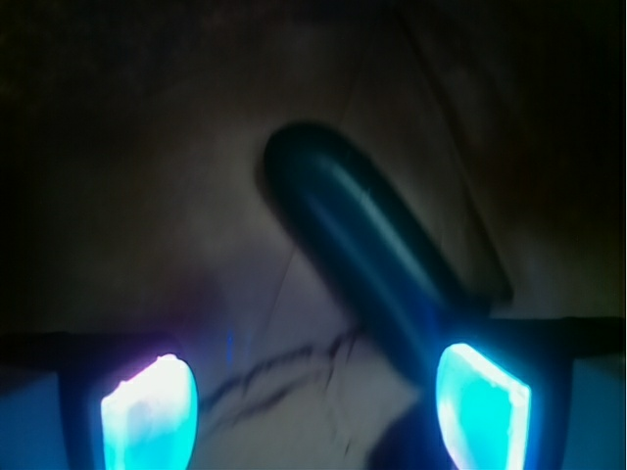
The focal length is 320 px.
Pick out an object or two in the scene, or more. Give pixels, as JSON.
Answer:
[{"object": "plastic pickle", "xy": [368, 245]}]

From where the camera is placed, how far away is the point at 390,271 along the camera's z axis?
9.7 centimetres
